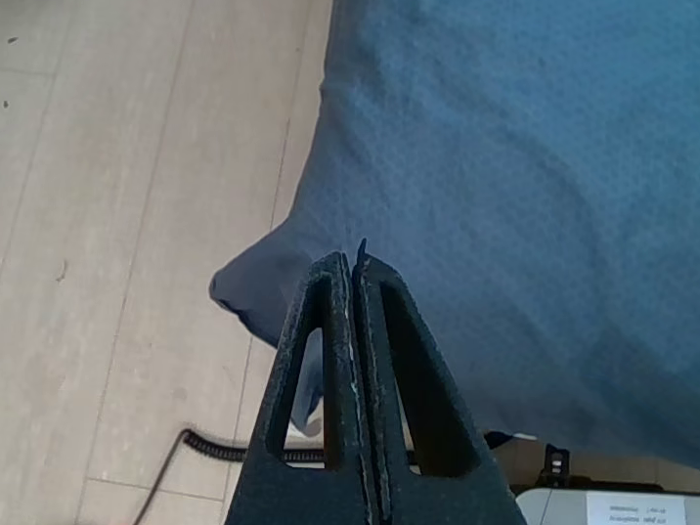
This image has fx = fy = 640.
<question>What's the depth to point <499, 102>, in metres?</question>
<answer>Its depth is about 0.38 m.</answer>
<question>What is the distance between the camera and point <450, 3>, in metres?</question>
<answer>Looks like 0.39 m.</answer>
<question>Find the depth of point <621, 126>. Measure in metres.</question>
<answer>Estimated at 0.39 m.</answer>
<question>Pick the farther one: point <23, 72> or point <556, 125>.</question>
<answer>point <23, 72></answer>
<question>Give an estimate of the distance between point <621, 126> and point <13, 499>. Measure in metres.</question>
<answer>0.88 m</answer>
